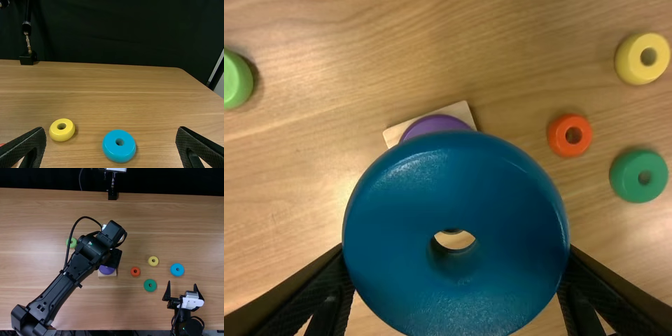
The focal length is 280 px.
The spot at column 633, row 158 vs the spot at column 411, row 315: how much deeper into the scene is the first?
20 cm
Looking at this photo, what's the depth of the spot at column 346, row 86?
26 cm
From the camera's viewpoint, is the spot at column 662, row 99 closer in than the spot at column 545, row 274? (yes/no)
No
From the camera, how far is the spot at column 638, row 232?
31 cm
What's the depth to the spot at column 391, row 142?
25 cm
